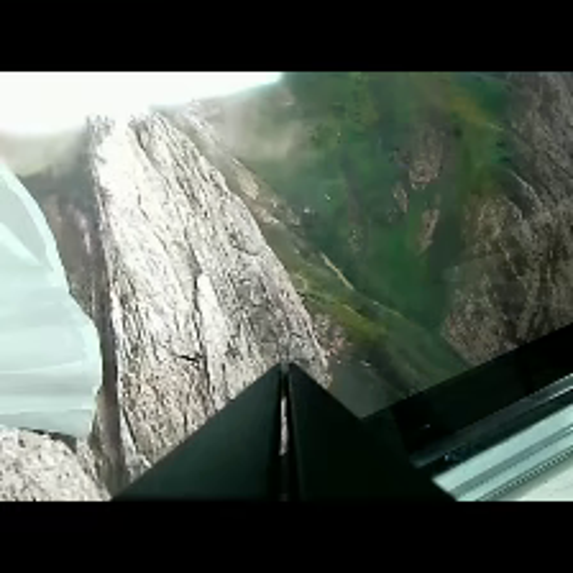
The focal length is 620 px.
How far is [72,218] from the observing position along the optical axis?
381mm

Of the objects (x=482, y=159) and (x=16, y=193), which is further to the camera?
(x=482, y=159)

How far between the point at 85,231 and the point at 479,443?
0.344 metres

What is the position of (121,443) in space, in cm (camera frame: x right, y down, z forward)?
(-9.2, 9.3, 38.8)

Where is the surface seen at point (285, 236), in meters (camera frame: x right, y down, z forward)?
(0.013, -0.042, 0.437)

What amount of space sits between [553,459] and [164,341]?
34.8 cm

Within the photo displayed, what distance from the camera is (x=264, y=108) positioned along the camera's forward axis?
0.435 meters

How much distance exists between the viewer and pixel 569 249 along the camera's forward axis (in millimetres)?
535

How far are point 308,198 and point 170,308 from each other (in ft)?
0.424

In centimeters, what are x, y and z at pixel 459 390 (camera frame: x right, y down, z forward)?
(15.3, 7.5, 48.9)

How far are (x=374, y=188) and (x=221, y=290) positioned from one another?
0.146 meters

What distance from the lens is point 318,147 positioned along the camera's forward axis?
45.0 centimetres

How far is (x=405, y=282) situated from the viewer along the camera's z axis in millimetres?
472

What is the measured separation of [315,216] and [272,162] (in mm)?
50

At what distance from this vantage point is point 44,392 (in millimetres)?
373

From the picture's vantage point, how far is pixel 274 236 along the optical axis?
17.11 inches

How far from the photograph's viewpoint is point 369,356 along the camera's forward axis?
1.501 ft

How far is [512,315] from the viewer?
51.0 centimetres

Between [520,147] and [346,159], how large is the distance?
0.169m
